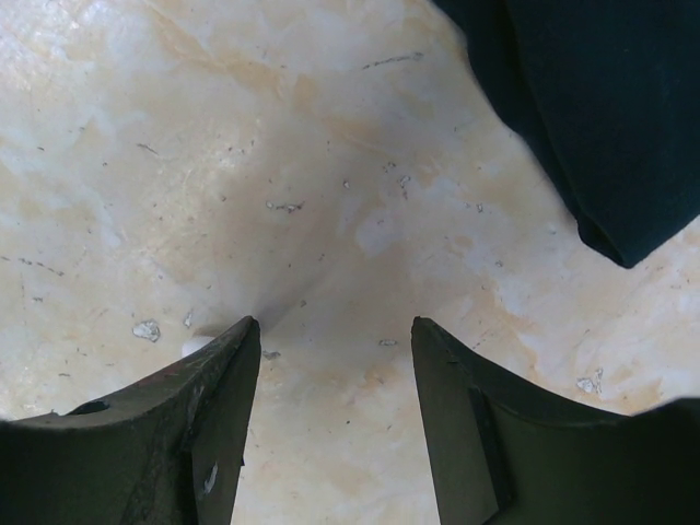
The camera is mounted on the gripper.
Along the direction of approach, how far does the dark cloth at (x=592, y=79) lie ahead of the tips in inches? Reply in plain English.
Roughly 1.1 inches ahead of the tips.
If the jaws kept going straight ahead, would they pass within 1.7 inches of the dark cloth?
No
